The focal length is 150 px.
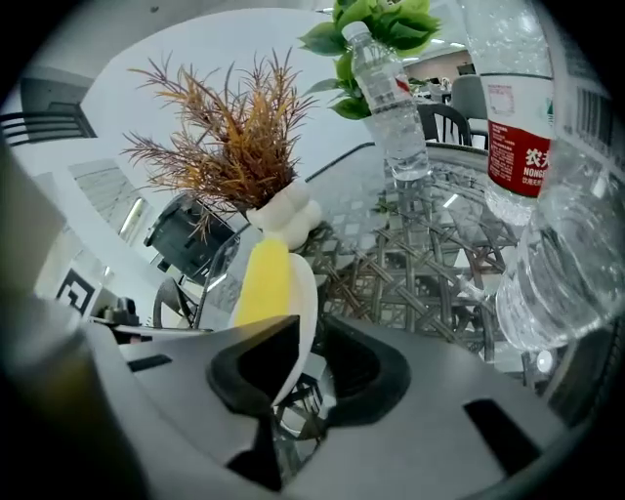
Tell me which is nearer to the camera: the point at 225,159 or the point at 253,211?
the point at 225,159

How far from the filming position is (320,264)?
0.194 m

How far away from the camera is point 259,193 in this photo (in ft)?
0.538

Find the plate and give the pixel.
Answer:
(306,302)

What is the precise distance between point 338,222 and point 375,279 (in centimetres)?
12.0

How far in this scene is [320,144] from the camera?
1.296 m

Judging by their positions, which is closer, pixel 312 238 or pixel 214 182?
pixel 214 182

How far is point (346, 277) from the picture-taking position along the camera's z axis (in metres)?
0.161

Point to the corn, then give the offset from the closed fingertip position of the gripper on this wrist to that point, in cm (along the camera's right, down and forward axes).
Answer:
(263, 282), offset (-4.0, -1.7, 3.3)

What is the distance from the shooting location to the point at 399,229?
16.1 cm

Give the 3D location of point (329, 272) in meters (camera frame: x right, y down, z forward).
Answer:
(0.023, 0.033, 0.177)

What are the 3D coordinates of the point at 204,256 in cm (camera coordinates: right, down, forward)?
(-91.9, 8.9, 111.1)

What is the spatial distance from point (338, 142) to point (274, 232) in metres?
1.583

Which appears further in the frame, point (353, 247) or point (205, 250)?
point (205, 250)

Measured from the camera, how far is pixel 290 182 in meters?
0.185

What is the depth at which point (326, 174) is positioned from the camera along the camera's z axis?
0.410m

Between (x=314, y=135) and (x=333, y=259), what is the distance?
151.9 centimetres

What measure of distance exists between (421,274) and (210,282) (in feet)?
1.377

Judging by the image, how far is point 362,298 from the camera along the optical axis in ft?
0.444
